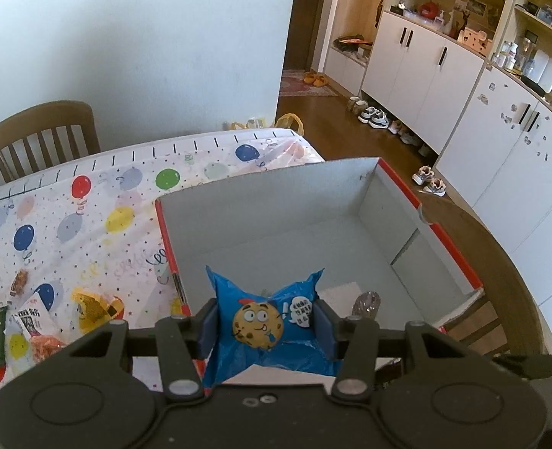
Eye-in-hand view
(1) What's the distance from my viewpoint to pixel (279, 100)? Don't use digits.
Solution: Eighty-seven inches
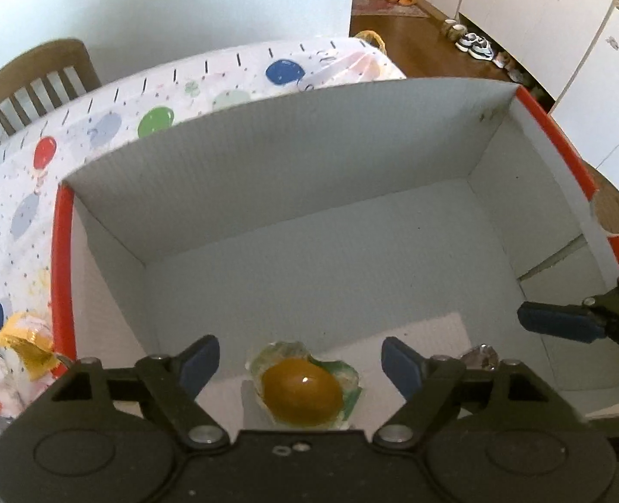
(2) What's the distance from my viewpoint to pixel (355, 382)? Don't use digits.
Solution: Seven inches
